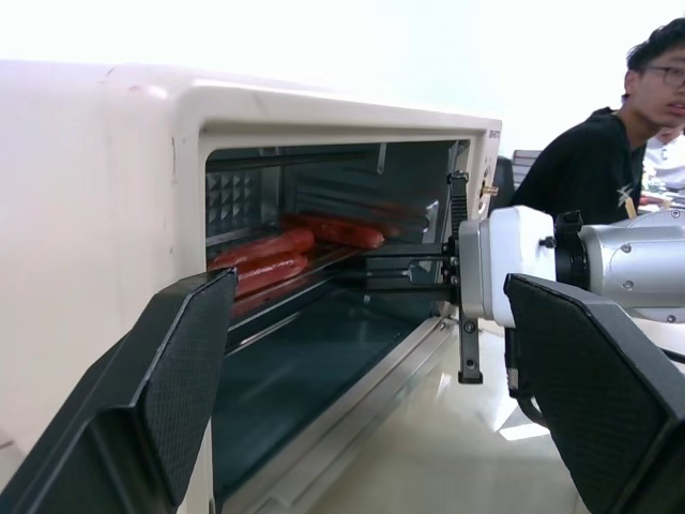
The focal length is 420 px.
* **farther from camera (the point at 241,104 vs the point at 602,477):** point at 241,104
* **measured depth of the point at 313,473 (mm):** 219
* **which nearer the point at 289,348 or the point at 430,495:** point at 430,495
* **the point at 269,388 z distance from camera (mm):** 286
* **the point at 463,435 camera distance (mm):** 282
